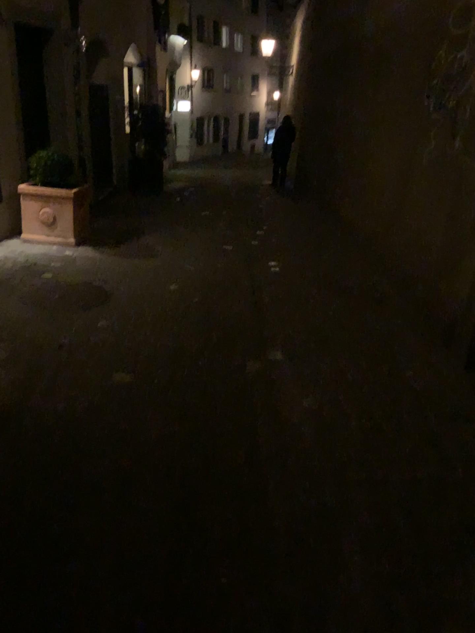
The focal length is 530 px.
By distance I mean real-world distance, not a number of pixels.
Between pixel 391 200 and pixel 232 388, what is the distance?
2627 mm

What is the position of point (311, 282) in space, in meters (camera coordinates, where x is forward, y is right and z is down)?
(4.54, 0.65, -0.24)

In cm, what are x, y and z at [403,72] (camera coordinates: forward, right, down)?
(436, 138, -197)

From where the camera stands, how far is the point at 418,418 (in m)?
2.54

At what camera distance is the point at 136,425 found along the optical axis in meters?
2.39

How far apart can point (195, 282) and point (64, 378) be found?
1877 millimetres

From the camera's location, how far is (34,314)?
142 inches

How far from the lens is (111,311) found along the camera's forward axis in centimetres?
370

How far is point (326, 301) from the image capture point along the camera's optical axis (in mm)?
4070

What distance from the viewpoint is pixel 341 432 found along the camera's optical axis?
2.42 meters

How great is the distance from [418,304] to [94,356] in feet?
7.19

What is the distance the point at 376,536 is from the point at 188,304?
2.40 metres

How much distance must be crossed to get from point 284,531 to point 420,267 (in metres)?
2.39

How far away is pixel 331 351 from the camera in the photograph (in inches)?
128

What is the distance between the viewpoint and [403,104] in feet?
14.3

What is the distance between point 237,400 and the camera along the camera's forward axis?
2670 millimetres

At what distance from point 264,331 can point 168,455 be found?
4.84 ft

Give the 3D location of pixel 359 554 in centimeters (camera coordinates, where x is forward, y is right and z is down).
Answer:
(176, 41, 82)
